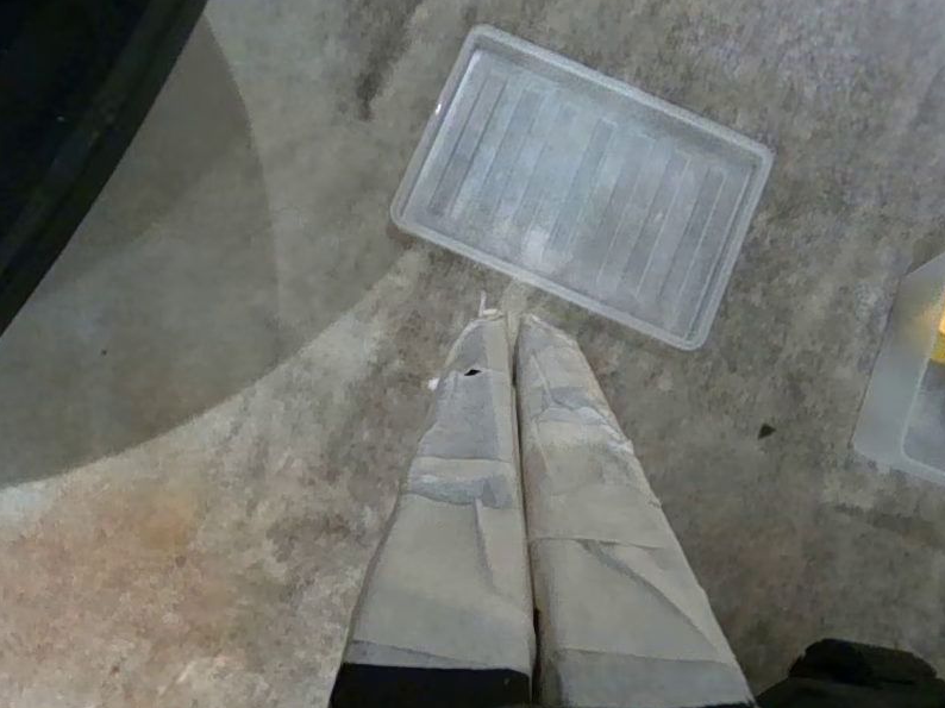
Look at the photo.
<question>the ribbed lid how wide</question>
<answer>I'd put it at 7.4in.</answer>
<question>how long is the thing, the ribbed lid</question>
<answer>11.0in, roughly.</answer>
